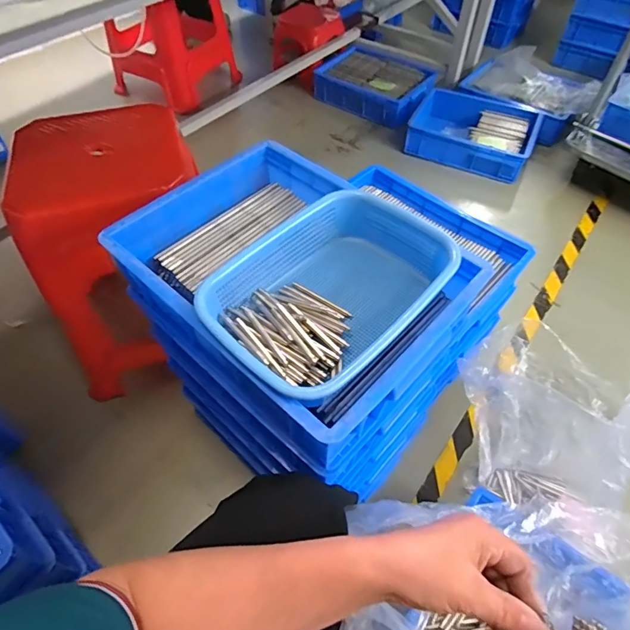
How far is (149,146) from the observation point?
29.22 inches

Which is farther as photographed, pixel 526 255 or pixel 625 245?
pixel 625 245

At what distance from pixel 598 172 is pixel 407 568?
1.46 metres

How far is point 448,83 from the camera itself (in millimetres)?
1616

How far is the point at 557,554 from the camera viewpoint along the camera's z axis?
54.2cm

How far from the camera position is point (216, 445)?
873mm

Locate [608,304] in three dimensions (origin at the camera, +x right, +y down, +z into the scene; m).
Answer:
(0.749, -0.027, 1.104)

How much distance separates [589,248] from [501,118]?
56.3cm

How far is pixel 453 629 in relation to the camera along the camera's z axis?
68.6 centimetres

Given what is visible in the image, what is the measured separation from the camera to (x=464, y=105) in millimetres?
1545

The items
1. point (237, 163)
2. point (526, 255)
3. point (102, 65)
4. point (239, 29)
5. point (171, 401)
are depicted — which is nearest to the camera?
point (237, 163)

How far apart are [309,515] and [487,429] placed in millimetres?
553

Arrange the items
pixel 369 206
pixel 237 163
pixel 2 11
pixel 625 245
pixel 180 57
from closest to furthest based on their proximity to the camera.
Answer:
pixel 2 11, pixel 369 206, pixel 237 163, pixel 625 245, pixel 180 57

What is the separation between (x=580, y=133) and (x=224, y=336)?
4.402 ft

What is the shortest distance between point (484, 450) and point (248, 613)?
0.65 meters

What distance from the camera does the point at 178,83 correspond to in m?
1.60

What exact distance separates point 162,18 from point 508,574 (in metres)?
1.87

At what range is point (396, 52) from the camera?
5.605 ft

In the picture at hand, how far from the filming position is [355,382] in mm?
502

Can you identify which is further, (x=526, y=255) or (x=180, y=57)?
(x=180, y=57)

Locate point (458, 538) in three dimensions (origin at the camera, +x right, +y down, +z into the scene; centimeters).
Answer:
(10.5, 16.3, 31.7)

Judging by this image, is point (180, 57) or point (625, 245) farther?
point (180, 57)

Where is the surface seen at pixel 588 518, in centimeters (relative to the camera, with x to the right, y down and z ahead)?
(34.9, 26.0, 55.2)
